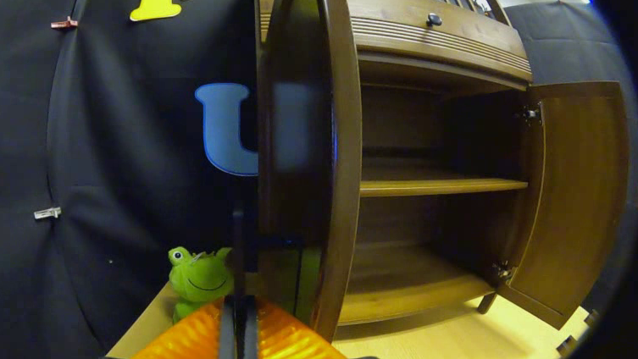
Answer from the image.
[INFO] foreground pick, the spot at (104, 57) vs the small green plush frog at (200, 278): the small green plush frog at (200, 278)
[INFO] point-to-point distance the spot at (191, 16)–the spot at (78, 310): 1234 millimetres
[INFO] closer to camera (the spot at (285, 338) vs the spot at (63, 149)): the spot at (285, 338)
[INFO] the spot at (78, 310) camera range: 559 millimetres
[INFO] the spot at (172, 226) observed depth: 743 millimetres
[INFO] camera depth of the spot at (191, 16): 645 millimetres
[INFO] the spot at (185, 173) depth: 727 millimetres
